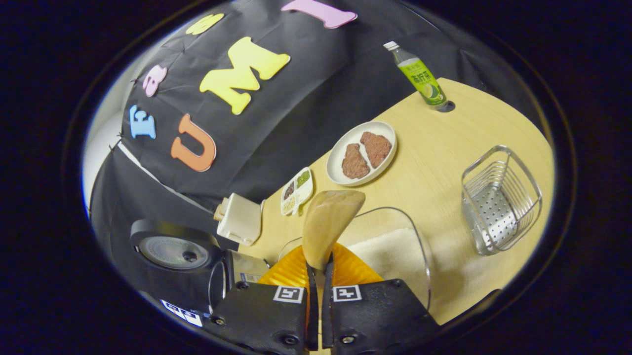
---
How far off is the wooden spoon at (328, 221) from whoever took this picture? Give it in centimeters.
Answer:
9.0 cm.
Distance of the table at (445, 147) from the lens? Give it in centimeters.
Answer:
22.0 cm.
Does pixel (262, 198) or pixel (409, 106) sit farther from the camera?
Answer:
Pixel (262, 198).
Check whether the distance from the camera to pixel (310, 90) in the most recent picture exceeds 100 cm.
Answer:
No.
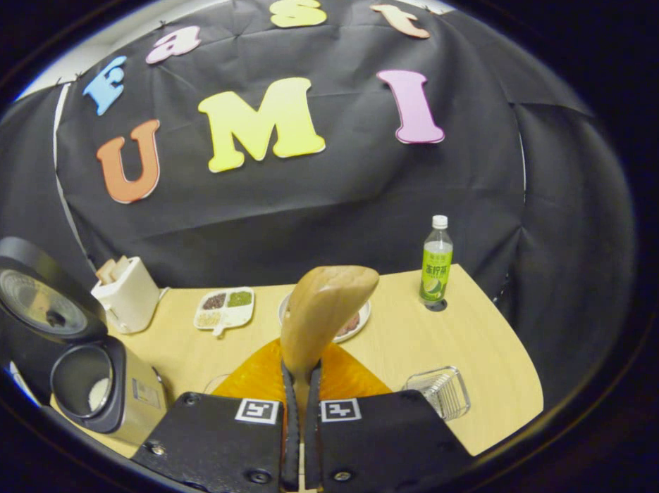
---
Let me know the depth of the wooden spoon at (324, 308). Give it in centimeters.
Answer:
8.8 cm.
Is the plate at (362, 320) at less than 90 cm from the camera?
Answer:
Yes.
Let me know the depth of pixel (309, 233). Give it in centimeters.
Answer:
68.1 cm.
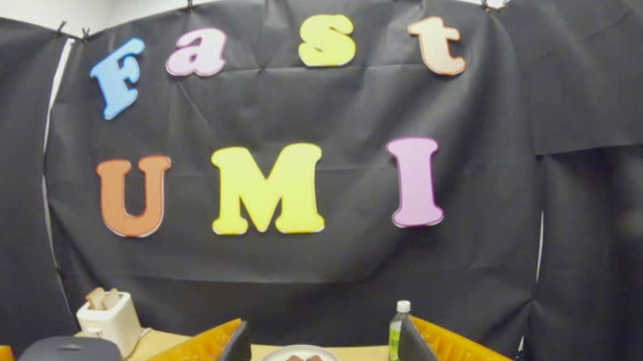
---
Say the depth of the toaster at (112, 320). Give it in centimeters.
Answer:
56.9 cm.
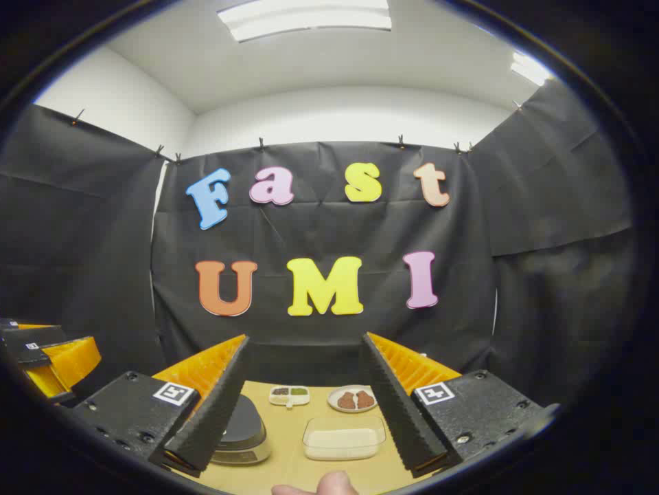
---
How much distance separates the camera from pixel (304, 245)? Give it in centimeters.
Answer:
105.8 cm.
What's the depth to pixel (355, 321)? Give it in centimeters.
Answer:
97.2 cm.
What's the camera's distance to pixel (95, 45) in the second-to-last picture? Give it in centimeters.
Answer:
91.7 cm.
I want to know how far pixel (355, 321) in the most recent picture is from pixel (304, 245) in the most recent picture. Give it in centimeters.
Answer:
47.8 cm.
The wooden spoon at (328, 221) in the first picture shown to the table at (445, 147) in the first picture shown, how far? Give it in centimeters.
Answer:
28.2 cm.
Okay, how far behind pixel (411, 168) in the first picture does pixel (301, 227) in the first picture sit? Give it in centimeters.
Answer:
15.5 cm.
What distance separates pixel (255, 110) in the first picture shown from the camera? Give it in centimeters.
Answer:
54.1 cm.
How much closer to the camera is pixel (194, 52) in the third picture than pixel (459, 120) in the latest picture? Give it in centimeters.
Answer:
66.3 cm.
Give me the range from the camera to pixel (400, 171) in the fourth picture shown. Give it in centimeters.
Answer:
117.1 cm.
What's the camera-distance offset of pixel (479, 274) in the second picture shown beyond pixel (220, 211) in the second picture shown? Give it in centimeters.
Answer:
13.1 cm.
